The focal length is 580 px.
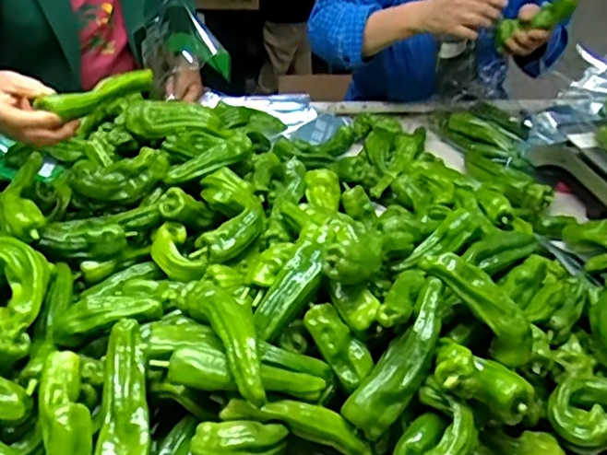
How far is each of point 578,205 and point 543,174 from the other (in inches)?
3.49

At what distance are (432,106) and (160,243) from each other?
0.715 metres

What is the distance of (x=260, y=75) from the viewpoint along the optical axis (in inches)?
113.15

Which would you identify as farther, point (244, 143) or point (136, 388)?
point (244, 143)

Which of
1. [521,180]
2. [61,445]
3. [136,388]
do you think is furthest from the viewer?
[521,180]

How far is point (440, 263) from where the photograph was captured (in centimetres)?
57.0

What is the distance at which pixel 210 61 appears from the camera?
1111mm

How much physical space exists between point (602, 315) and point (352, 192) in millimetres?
379

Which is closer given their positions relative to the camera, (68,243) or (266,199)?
(68,243)

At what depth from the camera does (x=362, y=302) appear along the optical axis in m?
0.578

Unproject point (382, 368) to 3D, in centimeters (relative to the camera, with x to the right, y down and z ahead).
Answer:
(7.1, 12.7, 52.1)

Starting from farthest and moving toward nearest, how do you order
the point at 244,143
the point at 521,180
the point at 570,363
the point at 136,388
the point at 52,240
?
the point at 521,180, the point at 244,143, the point at 52,240, the point at 570,363, the point at 136,388

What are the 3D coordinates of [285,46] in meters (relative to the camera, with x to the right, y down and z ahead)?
(-0.086, -0.865, 2.774)

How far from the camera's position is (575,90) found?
103.1 cm

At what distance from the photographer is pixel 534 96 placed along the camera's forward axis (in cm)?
117.2

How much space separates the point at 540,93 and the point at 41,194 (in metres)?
0.930

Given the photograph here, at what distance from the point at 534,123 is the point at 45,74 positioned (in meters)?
0.884

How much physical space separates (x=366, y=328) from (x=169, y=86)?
0.735 m

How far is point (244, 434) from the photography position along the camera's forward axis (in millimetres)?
481

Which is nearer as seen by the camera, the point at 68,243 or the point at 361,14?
the point at 68,243

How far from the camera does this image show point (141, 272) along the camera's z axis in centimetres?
73.2

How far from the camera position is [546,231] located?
0.914 m

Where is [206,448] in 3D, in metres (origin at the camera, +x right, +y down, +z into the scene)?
(-0.080, 0.181, 0.475)
